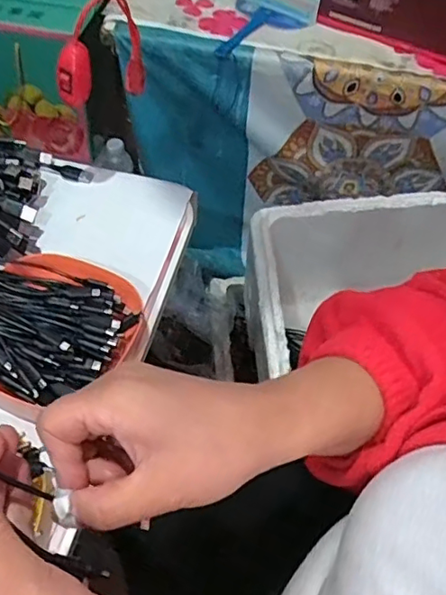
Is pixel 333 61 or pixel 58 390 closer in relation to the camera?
pixel 58 390

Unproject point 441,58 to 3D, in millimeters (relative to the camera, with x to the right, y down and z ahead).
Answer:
(262, -287, 738)

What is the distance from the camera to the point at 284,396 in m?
0.299

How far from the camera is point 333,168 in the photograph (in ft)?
2.800

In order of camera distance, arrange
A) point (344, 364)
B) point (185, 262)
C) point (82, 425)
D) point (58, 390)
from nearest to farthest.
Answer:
point (82, 425), point (344, 364), point (58, 390), point (185, 262)

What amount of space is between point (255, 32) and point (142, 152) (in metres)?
0.228

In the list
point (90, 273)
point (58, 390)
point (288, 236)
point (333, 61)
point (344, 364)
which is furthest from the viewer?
point (288, 236)

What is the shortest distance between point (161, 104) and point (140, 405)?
62.3cm

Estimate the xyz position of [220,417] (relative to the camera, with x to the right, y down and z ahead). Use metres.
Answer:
(-0.001, 0.057, 0.270)

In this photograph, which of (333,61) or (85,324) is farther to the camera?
(333,61)

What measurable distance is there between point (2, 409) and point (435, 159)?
66.4 centimetres

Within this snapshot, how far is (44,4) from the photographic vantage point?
87.2cm

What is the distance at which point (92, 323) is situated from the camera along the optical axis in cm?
43.9

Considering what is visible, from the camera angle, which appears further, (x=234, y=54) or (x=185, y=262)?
(x=185, y=262)

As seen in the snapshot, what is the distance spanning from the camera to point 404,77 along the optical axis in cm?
72.4

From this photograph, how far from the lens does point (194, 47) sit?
0.731m

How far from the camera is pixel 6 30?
0.845 metres

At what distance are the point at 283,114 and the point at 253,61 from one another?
3.31 inches

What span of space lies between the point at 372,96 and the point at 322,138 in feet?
0.293

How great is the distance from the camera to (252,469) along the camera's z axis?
27.3cm

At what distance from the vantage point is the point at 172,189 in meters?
0.603

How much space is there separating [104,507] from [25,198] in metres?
0.397

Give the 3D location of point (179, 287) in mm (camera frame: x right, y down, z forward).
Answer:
(-67, -15, 879)
